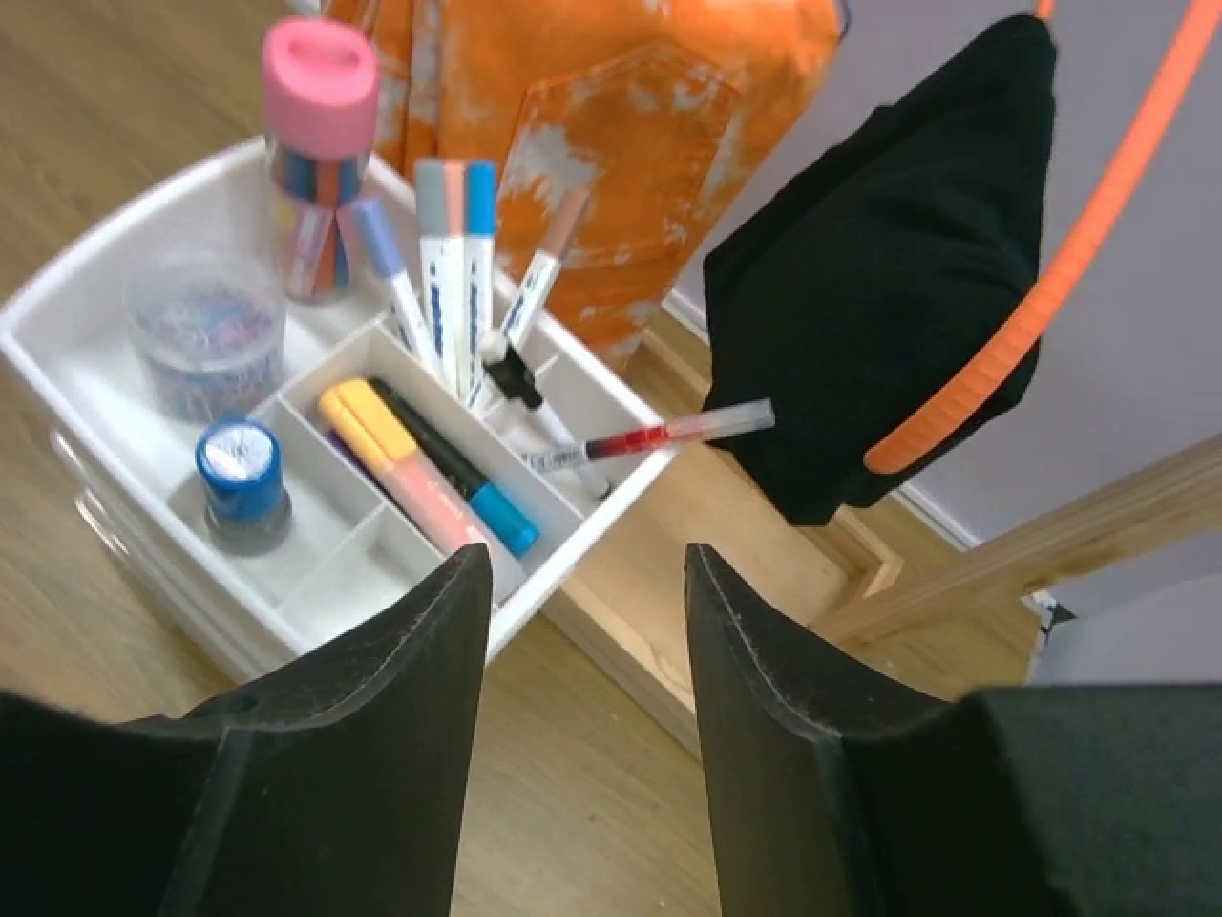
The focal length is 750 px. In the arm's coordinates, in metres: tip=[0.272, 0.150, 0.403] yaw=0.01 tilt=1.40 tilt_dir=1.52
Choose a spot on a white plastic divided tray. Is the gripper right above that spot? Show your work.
White plastic divided tray: at (354, 554)
Where the gripper would land: (388, 782)
Offset right in the image ≈ -0.043 m
Offset up in the image ≈ 0.063 m
Image right, in the arm's axes = (cos(yaw), sin(yaw)) = (cos(0.01), sin(0.01)) = (1.000, 0.010)
Image up, in the arm's axes = (-sin(yaw), cos(yaw)) = (-0.010, 1.000)
Move = offset right × image right + offset up × image up = -0.043 × (1.000, 0.010) + 0.063 × (-0.010, 1.000) = (-0.044, 0.063) m
Goal = tip + move = (0.272, 0.150) + (-0.044, 0.063) = (0.228, 0.213) m
Distance to move = √((-0.044)² + 0.063²) = 0.077 m
Lined up (within 0.02 m)? 0.077 ≥ 0.02, so no
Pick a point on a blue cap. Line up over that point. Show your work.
Blue cap: at (482, 172)
Where the gripper would land: (388, 782)
Offset right in the image ≈ -0.020 m, ignoring height (the point only appears right of the landing spot because of the viewpoint)
Offset up in the image ≈ 0.205 m
Image right, in the arm's axes = (cos(yaw), sin(yaw)) = (cos(0.01), sin(0.01)) = (1.000, 0.010)
Image up, in the arm's axes = (-sin(yaw), cos(yaw)) = (-0.010, 1.000)
Move = offset right × image right + offset up × image up = -0.020 × (1.000, 0.010) + 0.205 × (-0.010, 1.000) = (-0.022, 0.205) m
Goal = tip + move = (0.272, 0.150) + (-0.022, 0.205) = (0.250, 0.355) m
Distance to move = √((-0.022)² + 0.205²) = 0.206 m
Lined up to begin with (within 0.02 m)? 0.206 ≥ 0.02, so no
